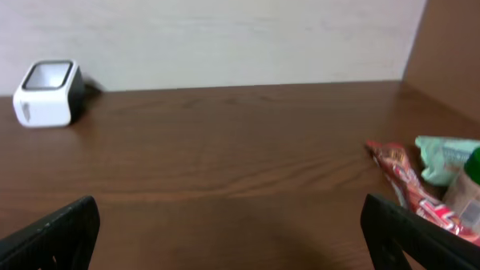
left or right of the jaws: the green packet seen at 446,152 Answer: right
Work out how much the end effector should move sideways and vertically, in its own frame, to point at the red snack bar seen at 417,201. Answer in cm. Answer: 22.4 cm right / 13.6 cm down
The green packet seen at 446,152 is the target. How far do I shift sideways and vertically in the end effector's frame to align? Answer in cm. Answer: 29.4 cm right / 10.6 cm down
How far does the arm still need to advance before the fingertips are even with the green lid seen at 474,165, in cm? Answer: 15.6 cm
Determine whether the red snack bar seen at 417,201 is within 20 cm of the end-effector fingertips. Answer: no
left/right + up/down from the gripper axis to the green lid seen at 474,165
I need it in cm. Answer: 25.7 cm right / 7.8 cm down
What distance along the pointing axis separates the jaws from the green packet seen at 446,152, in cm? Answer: 22.9 cm
